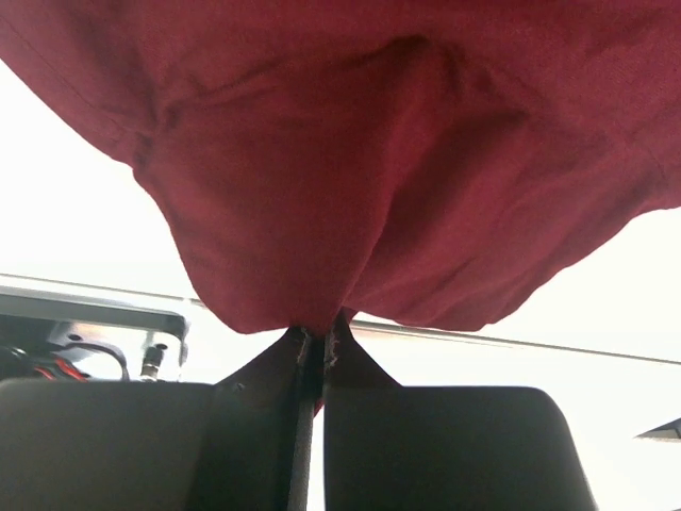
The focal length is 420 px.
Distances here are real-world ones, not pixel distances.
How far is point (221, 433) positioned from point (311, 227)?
0.112 meters

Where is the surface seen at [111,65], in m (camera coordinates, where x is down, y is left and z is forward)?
(-0.054, 0.064, 0.116)

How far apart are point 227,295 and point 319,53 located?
0.314 ft

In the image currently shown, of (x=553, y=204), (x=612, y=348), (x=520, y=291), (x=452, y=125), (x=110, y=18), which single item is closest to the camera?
(x=110, y=18)

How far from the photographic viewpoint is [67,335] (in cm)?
20.9

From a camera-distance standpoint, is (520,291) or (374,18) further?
(520,291)

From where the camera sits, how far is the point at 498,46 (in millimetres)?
117

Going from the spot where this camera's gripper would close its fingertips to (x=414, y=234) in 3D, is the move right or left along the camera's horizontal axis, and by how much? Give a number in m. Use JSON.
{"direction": "right", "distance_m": 0.033}

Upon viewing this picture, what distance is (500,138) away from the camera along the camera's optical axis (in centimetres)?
13.6

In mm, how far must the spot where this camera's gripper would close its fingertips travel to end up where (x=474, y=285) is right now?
75

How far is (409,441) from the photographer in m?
0.031

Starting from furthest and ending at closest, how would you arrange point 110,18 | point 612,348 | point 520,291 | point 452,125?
point 612,348, point 520,291, point 452,125, point 110,18

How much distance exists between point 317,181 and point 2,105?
0.322 feet

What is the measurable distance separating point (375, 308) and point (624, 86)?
121 millimetres

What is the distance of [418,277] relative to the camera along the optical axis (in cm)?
17.5

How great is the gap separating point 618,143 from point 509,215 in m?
0.043

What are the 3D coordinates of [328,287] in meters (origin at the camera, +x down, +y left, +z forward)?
(0.010, 0.004, 0.153)

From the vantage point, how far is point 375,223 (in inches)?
5.74

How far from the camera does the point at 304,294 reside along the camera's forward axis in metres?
0.155

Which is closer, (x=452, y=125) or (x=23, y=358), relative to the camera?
(x=452, y=125)

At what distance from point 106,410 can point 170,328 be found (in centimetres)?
19.7

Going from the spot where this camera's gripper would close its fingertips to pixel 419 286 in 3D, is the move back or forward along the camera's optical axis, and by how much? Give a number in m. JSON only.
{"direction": "forward", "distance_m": 0.032}

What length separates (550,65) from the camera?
0.121m

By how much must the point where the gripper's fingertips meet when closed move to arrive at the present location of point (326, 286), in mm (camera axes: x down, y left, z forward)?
(-7, -1, 4)

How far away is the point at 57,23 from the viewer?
107 mm

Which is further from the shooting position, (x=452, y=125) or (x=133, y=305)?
(x=133, y=305)

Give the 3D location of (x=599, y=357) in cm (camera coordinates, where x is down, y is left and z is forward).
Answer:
(6.3, -16.8, 26.8)
